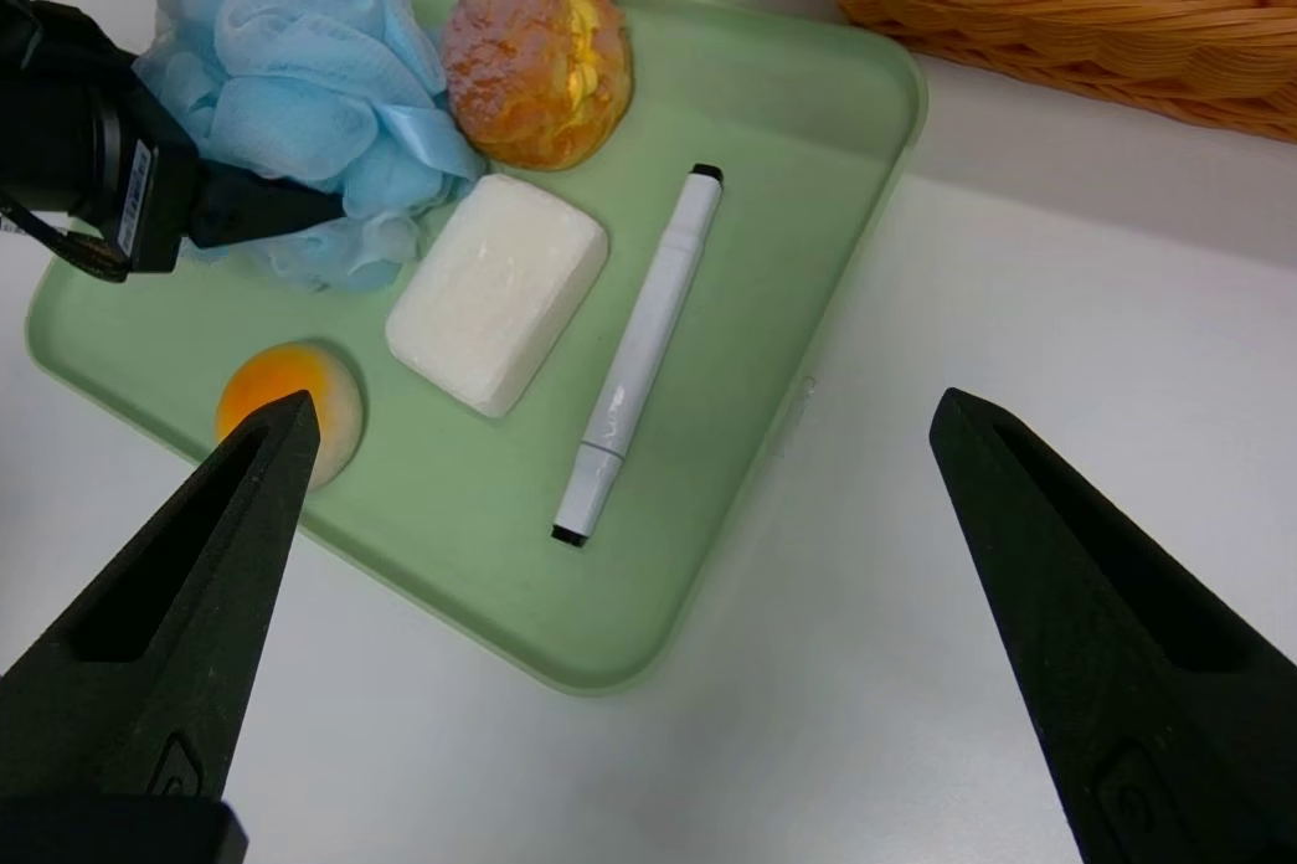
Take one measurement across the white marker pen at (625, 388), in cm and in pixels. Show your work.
Physical size ~ 15.2 cm
Edge pixels: (567, 543), (710, 166)
Apparent size = sqrt((710 - 567)**2 + (543 - 166)**2) = 403 px
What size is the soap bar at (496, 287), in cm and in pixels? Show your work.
Physical size ~ 8.6 cm
Edge pixels: (435, 384), (555, 196)
Apparent size = sqrt((555 - 435)**2 + (384 - 196)**2) = 223 px
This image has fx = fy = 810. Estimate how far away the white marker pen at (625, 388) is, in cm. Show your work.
Depth = focal length * physical size / apparent size = 810 * 15.2 / 403 = 30.6 cm
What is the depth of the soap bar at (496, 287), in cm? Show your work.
Depth = focal length * physical size / apparent size = 810 * 8.6 / 223 = 31.2 cm
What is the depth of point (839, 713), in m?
0.265
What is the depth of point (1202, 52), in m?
0.223
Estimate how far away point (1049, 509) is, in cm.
8.8
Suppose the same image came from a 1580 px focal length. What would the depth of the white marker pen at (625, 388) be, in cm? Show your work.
Depth = focal length * physical size / apparent size = 1580 * 15.2 / 403 = 59.6 cm
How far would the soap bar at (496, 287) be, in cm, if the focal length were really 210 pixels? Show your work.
Depth = focal length * physical size / apparent size = 210 * 8.6 / 223 = 8.1 cm
